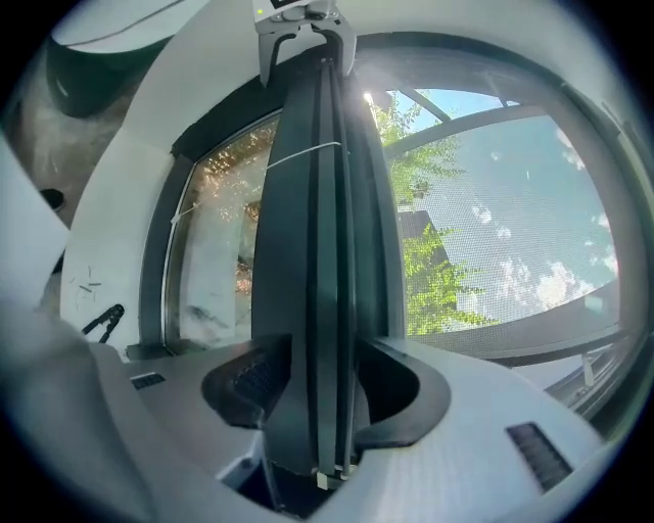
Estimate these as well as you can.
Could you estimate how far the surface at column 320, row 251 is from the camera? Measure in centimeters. It's about 11.0 cm away.
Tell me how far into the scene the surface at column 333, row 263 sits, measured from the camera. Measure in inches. Maybe 4.3 in.
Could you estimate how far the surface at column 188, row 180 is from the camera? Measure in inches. 18.0 in.
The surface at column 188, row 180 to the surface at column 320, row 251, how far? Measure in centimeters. About 71.1 cm, straight-line.
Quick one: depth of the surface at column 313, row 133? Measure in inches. Somewhere near 5.2 in.
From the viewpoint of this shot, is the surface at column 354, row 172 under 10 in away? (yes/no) yes
